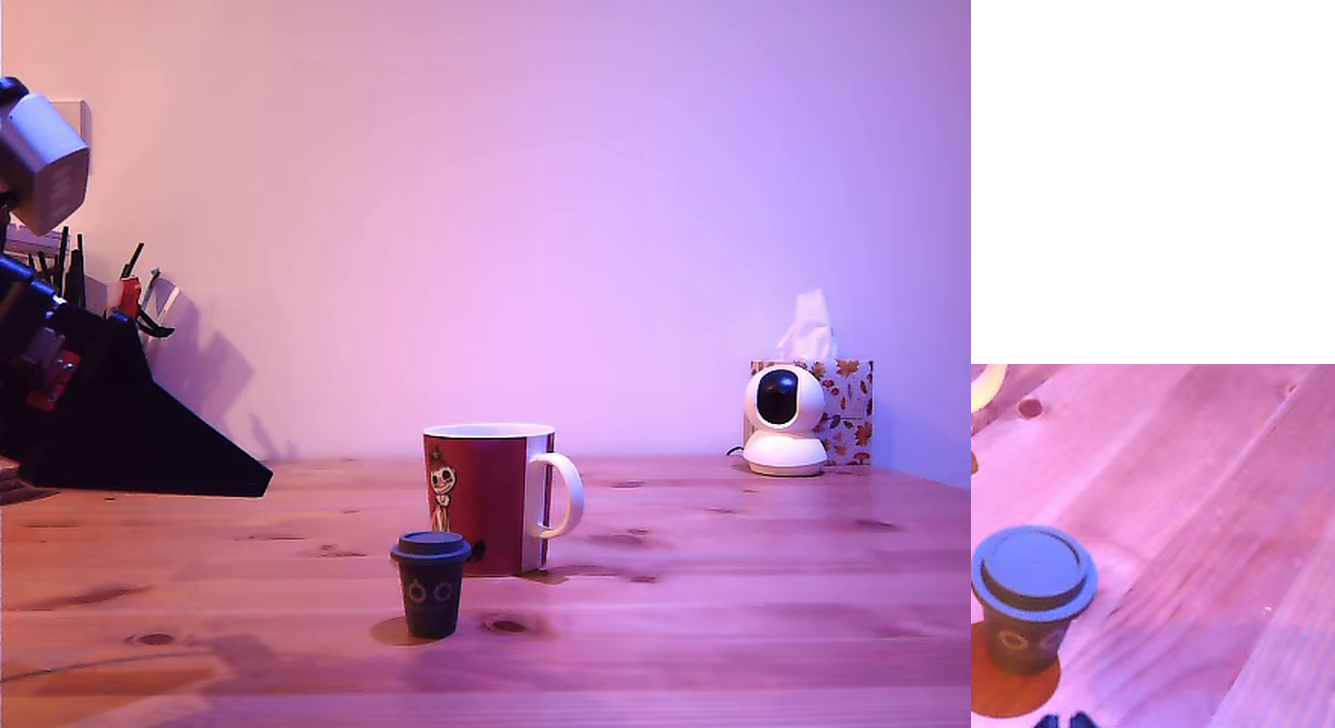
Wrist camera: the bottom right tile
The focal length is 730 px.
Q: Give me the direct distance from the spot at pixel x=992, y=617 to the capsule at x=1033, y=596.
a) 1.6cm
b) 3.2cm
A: a
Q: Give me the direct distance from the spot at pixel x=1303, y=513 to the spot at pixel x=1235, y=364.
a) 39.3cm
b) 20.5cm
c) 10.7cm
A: c
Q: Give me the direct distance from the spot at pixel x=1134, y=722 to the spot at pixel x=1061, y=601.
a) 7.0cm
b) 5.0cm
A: b
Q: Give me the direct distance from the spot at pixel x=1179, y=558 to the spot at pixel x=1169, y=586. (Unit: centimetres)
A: 1.5cm
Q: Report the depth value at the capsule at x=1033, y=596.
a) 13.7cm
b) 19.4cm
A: b
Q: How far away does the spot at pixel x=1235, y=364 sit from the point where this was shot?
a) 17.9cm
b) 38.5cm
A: b
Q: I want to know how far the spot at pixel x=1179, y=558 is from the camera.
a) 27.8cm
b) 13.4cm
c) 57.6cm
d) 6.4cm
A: a
